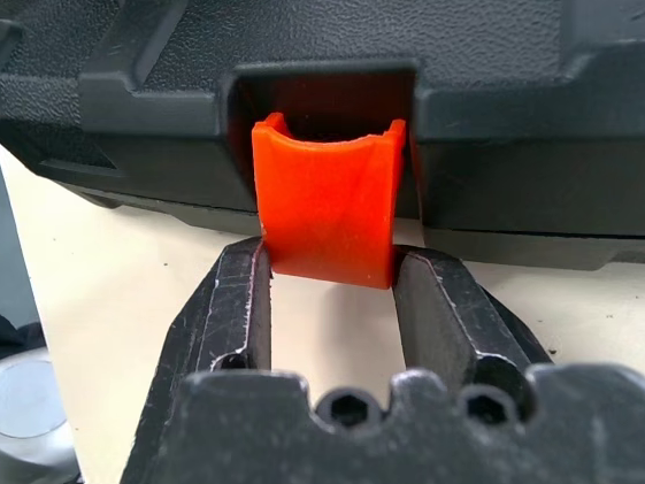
depth at the surface at x=365, y=402 = 5 cm
the surface at x=340, y=73 camera depth = 8 cm
sensor-to-surface at x=251, y=150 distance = 9 cm
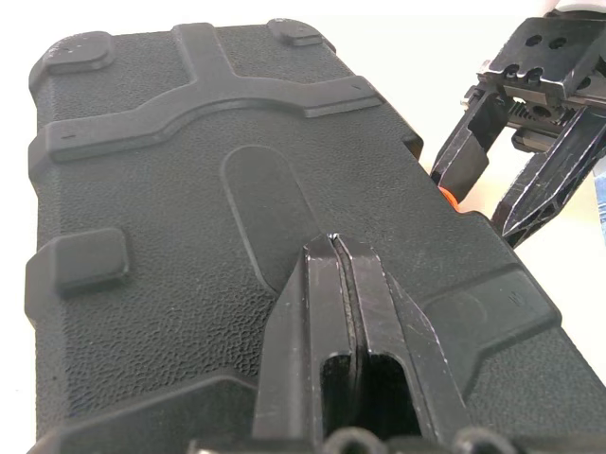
depth at the surface at x=197, y=203 = 11 cm
the surface at x=274, y=193 camera depth = 12 cm
sensor-to-surface at x=490, y=308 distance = 10 cm
